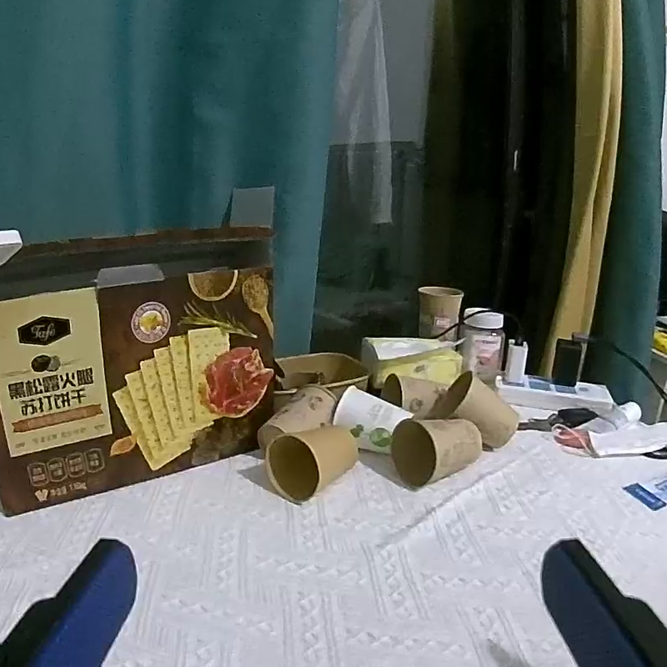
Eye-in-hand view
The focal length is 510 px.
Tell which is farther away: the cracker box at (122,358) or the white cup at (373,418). the white cup
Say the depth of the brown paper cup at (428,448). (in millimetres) roughly 532mm
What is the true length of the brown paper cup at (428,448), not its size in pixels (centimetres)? roughly 9.9cm
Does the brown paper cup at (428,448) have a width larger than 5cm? yep
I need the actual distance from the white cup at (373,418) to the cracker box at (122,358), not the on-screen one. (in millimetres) roughly 280mm
